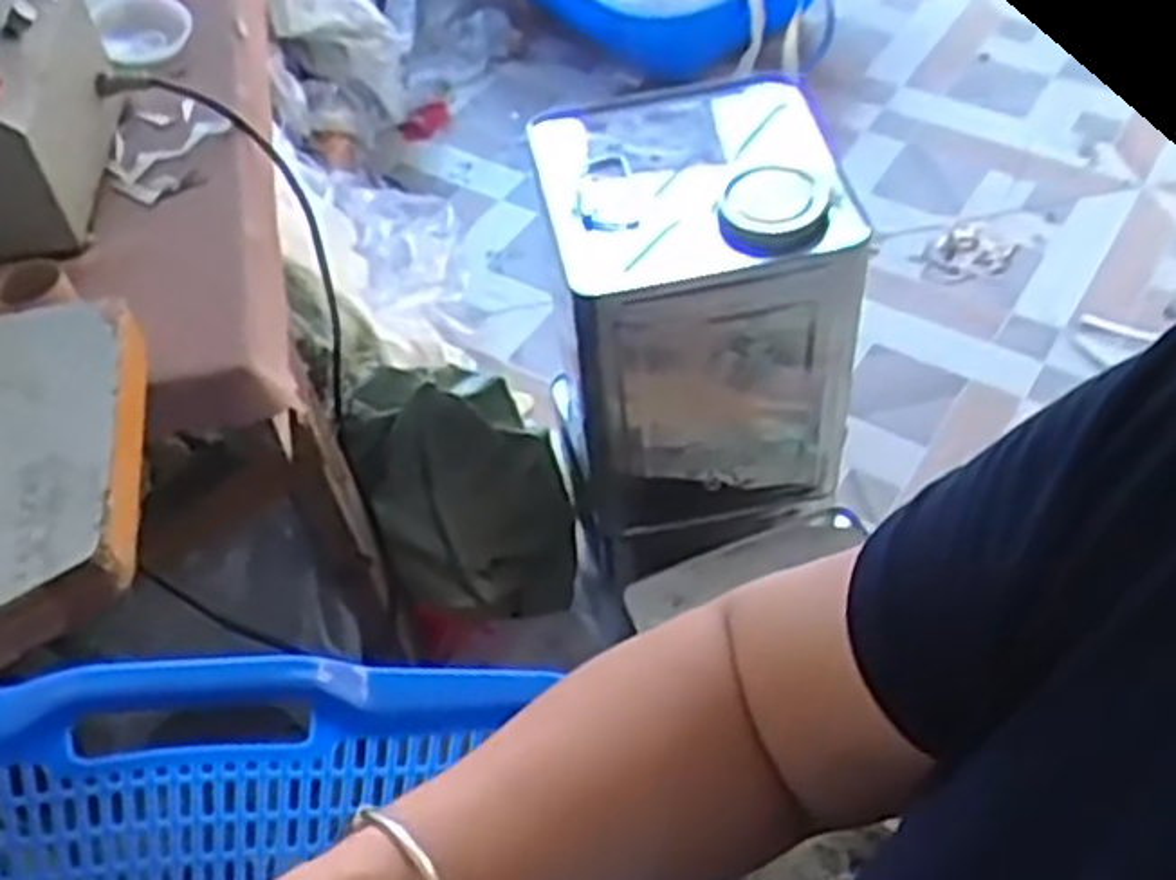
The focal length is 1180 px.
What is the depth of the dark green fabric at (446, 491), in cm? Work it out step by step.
Endpoints: (460, 368), (460, 613)
Physical span ≈ 24.2 cm
Apparent span = 613 - 368 = 245 px
Distance = focal length · physical span / apparent span = 1180 · 24.2 / 245 = 116.6 cm
